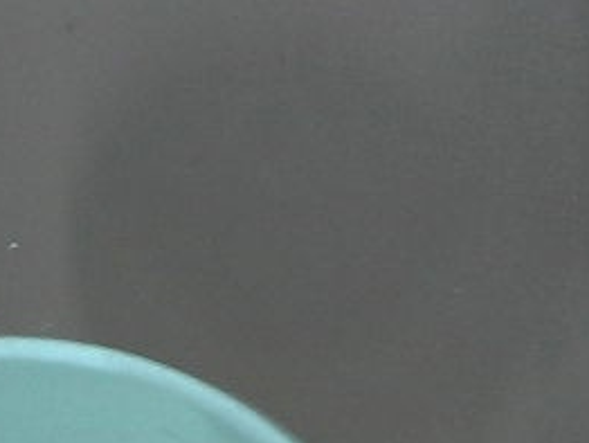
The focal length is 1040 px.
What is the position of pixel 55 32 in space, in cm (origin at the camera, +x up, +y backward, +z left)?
(5.9, -33.0, 7.4)

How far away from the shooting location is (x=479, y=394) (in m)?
0.276

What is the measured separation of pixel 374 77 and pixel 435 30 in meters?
0.021

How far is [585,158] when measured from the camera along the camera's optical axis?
267mm

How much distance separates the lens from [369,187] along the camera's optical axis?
0.950ft

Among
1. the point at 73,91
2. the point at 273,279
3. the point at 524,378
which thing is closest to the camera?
the point at 524,378

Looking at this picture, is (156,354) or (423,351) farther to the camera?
(156,354)

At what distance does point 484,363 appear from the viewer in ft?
0.906

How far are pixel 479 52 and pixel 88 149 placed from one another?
12.5cm

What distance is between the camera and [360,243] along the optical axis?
0.290 meters

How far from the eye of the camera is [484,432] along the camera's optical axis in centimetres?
27.6

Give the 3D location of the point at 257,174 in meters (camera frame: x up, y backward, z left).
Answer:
(0.014, -0.303, 0.011)

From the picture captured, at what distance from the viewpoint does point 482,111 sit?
27.8 cm

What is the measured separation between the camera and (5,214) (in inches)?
13.26

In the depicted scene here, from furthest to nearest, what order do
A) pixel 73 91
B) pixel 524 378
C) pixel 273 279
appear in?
pixel 73 91 > pixel 273 279 > pixel 524 378

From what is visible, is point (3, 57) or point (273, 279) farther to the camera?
point (3, 57)

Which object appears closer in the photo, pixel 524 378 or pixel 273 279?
pixel 524 378

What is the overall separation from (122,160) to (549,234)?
0.131 m

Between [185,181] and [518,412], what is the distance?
118 mm

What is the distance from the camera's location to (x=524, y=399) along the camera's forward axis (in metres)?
0.272

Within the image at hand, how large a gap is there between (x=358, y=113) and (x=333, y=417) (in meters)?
0.086

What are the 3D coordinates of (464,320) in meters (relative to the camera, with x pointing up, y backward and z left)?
(-0.027, -0.279, -0.046)

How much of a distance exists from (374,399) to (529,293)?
53 millimetres
